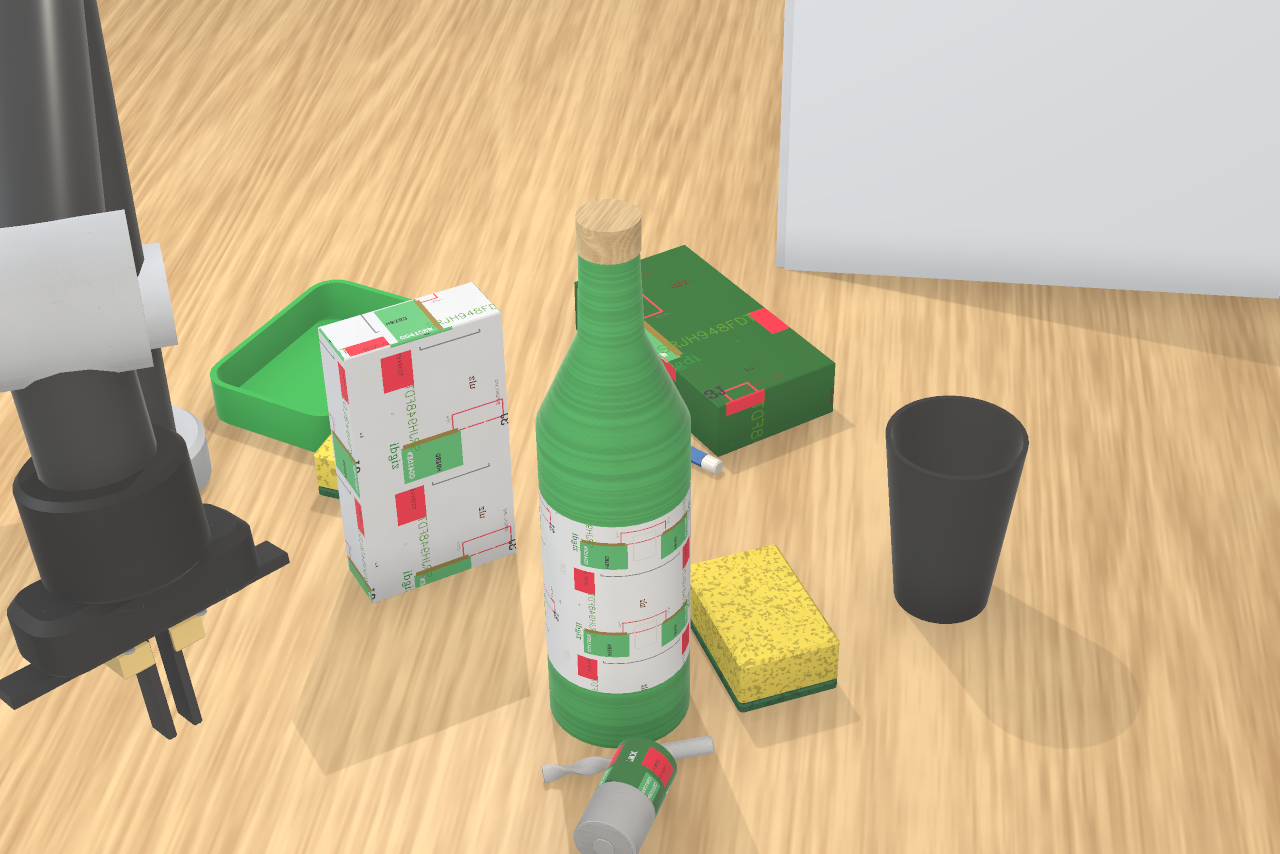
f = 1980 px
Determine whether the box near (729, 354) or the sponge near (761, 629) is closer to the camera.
the sponge

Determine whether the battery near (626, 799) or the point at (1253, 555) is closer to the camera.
the battery near (626, 799)

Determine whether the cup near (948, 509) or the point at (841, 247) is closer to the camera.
the cup near (948, 509)

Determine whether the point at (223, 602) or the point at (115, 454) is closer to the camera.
the point at (115, 454)

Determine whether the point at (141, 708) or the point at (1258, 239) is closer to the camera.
the point at (141, 708)

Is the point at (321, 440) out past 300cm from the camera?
no

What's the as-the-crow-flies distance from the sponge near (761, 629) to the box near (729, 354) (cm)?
25.8cm

